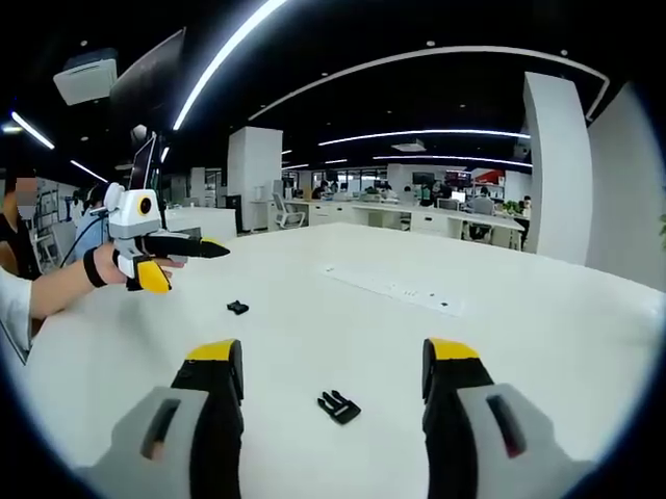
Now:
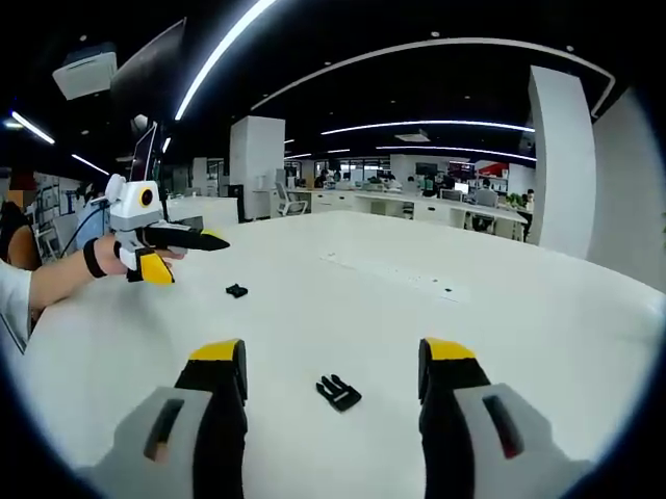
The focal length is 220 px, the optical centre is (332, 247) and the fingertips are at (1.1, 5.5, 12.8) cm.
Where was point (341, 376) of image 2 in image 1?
[340, 391]
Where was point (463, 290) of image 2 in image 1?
[460, 303]
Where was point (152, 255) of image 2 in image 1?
[150, 262]
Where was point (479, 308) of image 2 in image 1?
[475, 320]
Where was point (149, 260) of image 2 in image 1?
[147, 268]
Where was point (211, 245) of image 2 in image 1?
[211, 253]
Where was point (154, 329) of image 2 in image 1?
[155, 341]
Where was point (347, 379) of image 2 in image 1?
[346, 395]
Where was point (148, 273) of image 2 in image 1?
[146, 281]
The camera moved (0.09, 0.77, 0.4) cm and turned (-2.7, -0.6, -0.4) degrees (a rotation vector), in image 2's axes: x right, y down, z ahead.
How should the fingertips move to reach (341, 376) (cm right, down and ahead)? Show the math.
Match in image 1: (340, 391)
Lens distortion: too large to triangulate
Estimated depth ≈ 15.8 cm
Right of the camera ≈ 0.7 cm
Down from the camera ≈ 10.5 cm
Offset = (right, down, depth) − fingertips = (0.7, 10.5, 15.8) − (1.1, 5.5, 12.8) = (-0.4, 5.0, 3.0) cm
Between the fingers? no
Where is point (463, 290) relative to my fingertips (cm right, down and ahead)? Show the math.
Match in image 1: (460, 303)
Lens distortion: too large to triangulate
Estimated depth ≈ 30.2 cm
Right of the camera ≈ 21.0 cm
Down from the camera ≈ 6.9 cm
Offset = (right, down, depth) − fingertips = (21.0, 6.9, 30.2) − (1.1, 5.5, 12.8) = (19.9, 1.4, 17.4) cm
Between the fingers? no
